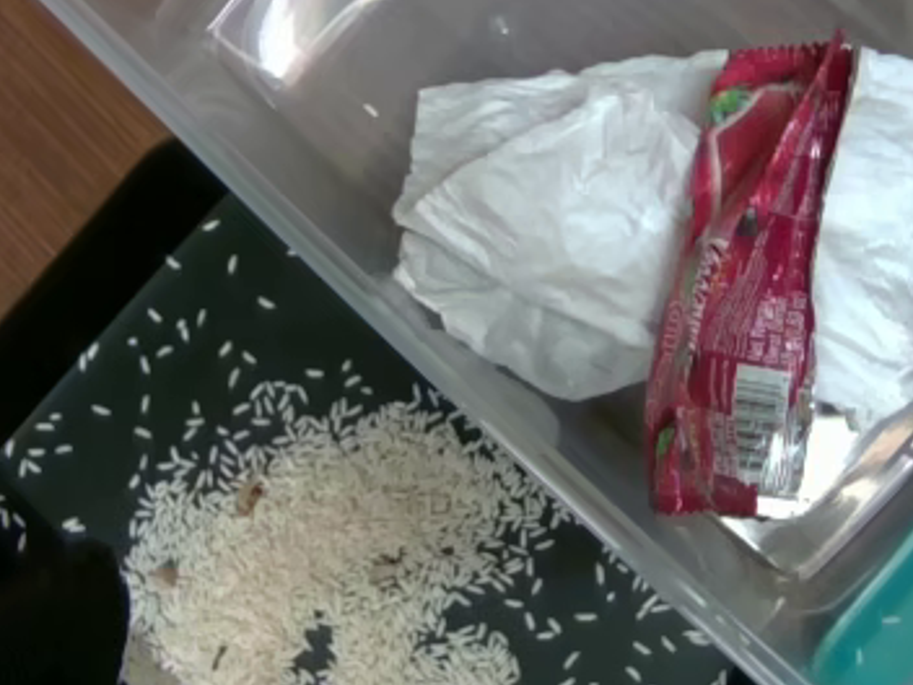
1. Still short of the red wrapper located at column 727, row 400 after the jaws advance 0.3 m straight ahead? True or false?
False.
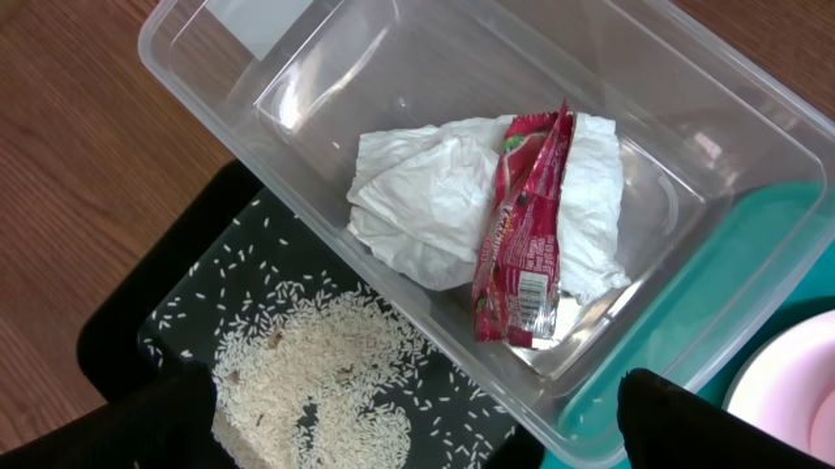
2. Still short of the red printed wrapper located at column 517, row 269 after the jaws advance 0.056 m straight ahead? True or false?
True.
